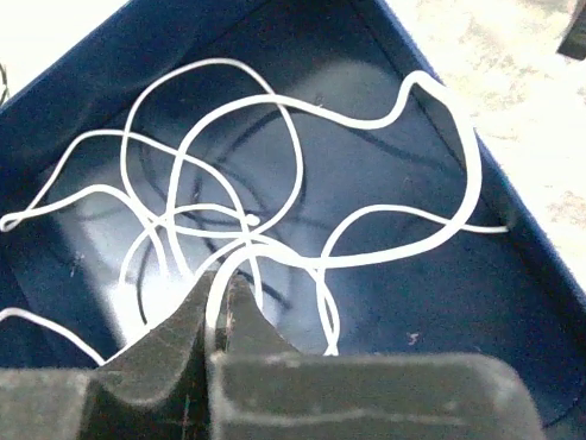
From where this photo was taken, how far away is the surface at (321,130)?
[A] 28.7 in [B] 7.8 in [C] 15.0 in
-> B
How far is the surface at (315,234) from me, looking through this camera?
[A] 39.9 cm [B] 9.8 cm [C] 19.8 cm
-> C
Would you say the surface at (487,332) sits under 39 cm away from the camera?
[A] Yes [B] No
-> A
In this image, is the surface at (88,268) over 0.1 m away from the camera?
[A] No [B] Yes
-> B
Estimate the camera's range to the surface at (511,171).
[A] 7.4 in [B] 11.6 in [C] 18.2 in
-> A
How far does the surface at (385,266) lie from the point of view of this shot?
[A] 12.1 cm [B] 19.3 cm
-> B
